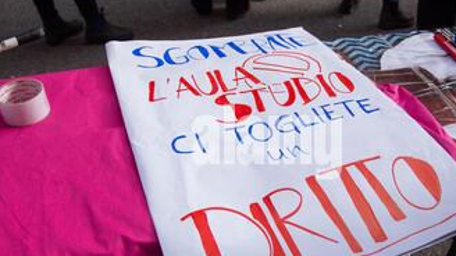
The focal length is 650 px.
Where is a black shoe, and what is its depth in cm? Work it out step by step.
Pixel: (104, 31)
Opposite edges: (86, 28), (134, 36)
Size in the image = sqrt((134 - 86)**2 + (36 - 28)**2) = 49 px
Physical size ~ 22.0 cm
Distance from the camera = focal length * physical size / size in the image = 650 * 22.0 / 49 = 291.8 cm
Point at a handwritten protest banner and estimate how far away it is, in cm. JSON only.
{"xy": [277, 167], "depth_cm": 124.2}
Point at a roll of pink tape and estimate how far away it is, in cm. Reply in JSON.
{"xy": [22, 102], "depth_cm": 130.3}
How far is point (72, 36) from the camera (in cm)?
310.5
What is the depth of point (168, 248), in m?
1.124
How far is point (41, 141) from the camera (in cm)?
128.1
